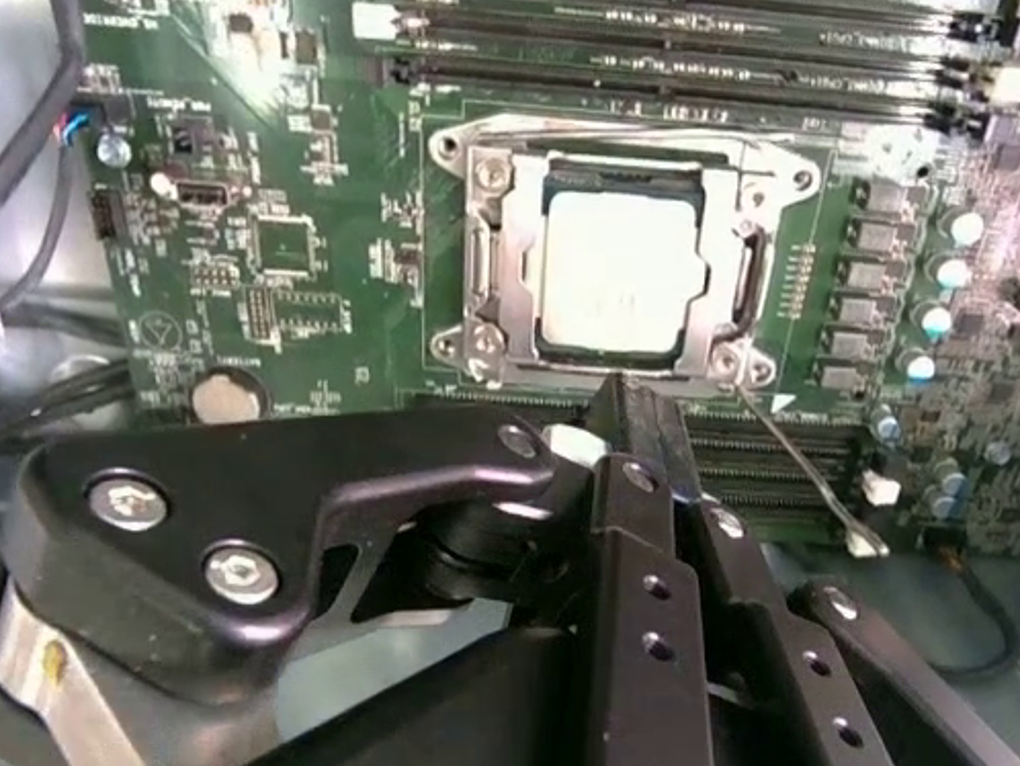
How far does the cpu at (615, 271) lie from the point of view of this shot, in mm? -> about 220 mm
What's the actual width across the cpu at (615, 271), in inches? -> about 1.7 in
